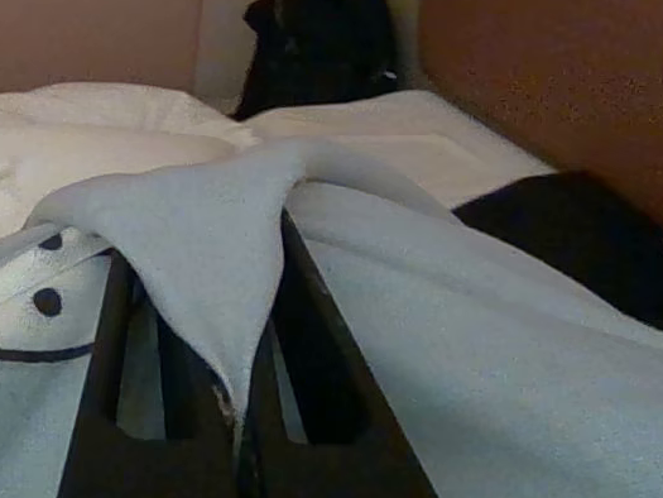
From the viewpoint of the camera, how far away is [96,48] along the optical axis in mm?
2098

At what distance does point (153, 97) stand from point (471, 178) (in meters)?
0.63

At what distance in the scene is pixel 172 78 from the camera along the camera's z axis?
2221 millimetres

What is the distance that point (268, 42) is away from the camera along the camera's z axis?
186.1cm

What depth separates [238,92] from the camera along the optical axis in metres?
2.27

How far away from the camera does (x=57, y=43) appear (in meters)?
2.05

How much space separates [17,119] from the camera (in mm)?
1491

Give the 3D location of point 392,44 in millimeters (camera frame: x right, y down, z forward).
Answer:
(123, -446, 1845)

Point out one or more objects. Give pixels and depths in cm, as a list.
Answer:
- black bag (325, 32): 178.4 cm
- dark cloth (580, 238): 120.2 cm

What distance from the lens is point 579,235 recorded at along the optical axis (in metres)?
1.20

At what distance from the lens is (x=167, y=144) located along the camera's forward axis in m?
1.15

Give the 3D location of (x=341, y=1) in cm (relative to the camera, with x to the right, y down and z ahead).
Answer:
(1.5, -52.7, 177.8)
